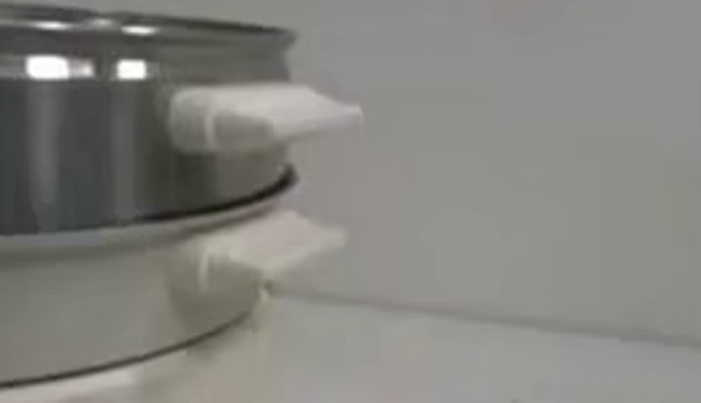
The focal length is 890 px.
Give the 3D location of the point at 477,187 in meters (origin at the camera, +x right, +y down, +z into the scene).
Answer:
(0.098, -0.010, 0.672)

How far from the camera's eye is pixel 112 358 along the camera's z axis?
35.6cm

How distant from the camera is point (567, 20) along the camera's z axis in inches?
24.53

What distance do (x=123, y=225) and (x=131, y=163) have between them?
0.023 meters

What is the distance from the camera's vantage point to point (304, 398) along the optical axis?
55.9 centimetres

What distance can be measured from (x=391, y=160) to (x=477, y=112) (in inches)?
3.06

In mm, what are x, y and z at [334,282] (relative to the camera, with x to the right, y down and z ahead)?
(-10, 66, 727)

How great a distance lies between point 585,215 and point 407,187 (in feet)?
0.455

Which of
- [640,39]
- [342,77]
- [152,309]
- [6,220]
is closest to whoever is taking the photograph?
[6,220]

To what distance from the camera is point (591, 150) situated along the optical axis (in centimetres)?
64.2

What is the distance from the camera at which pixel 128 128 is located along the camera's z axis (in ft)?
1.107

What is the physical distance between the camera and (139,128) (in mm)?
339

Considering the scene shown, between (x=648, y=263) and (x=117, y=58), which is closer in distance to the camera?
(x=117, y=58)

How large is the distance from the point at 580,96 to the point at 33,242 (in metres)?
0.421

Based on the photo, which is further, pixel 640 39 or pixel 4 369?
pixel 640 39

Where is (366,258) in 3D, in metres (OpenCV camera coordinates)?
(0.015, 0.045, 0.710)

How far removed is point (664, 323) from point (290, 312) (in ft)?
0.962

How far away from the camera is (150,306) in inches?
14.17

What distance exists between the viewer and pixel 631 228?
64.3cm

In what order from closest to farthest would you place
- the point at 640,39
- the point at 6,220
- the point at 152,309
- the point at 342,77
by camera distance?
the point at 6,220 < the point at 152,309 < the point at 640,39 < the point at 342,77

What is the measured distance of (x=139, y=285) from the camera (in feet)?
1.167

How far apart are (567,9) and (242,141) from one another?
0.355m

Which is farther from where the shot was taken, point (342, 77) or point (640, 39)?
point (342, 77)
